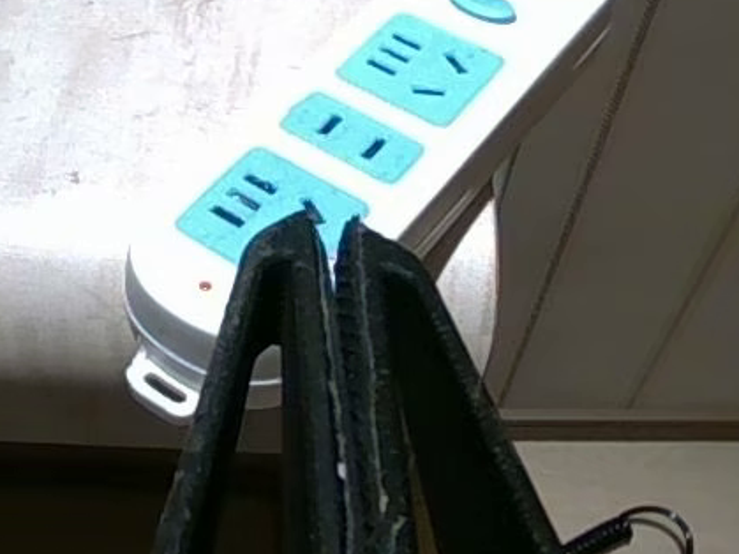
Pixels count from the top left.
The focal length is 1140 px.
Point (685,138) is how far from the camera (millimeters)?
843 mm
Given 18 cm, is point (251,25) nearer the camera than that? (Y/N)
N
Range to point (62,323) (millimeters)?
287 mm
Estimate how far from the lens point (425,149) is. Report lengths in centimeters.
27.4 cm
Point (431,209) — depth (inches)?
10.5 in
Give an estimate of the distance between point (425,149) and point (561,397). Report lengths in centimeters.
86.1 cm
